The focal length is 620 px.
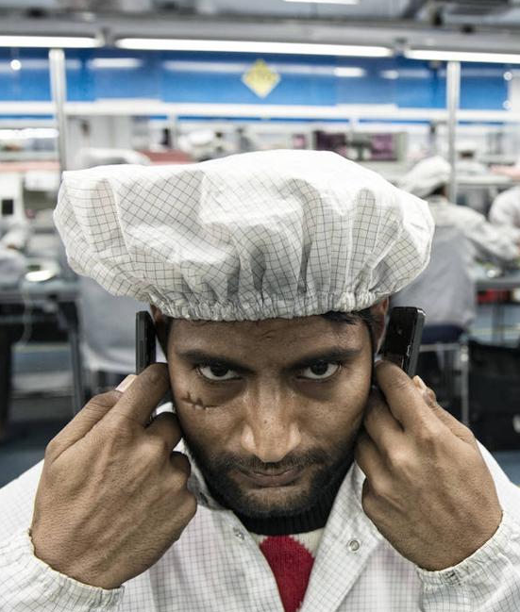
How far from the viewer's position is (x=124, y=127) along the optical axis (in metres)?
7.60

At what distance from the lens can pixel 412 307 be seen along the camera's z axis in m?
0.99

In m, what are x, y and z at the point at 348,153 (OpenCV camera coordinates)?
(0.70, -1.20, 4.86)

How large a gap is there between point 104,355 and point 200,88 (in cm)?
424

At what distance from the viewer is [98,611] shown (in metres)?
0.77

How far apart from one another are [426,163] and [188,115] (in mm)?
3651

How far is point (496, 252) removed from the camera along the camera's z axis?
13.7 feet

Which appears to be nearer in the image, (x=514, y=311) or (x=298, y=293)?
(x=298, y=293)

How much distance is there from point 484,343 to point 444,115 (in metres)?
4.05

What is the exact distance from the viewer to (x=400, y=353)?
992 millimetres

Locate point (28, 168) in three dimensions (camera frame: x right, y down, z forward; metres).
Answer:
(-1.99, -1.18, 5.38)

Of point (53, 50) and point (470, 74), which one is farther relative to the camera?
point (470, 74)

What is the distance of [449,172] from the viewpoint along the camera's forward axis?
4213mm

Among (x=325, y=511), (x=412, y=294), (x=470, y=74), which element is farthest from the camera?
(x=470, y=74)

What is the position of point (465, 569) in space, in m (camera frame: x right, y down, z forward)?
(0.26, 0.33, 0.78)

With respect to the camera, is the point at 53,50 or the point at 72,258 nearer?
the point at 72,258

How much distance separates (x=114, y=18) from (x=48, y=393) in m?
2.63

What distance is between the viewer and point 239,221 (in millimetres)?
729

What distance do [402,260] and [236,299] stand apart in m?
0.24

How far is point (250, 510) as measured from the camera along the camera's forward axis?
2.98ft

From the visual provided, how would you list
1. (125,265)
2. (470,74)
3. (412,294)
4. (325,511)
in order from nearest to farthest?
(125,265)
(325,511)
(412,294)
(470,74)

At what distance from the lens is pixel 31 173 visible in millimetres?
4727

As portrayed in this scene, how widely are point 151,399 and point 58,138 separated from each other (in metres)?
3.68
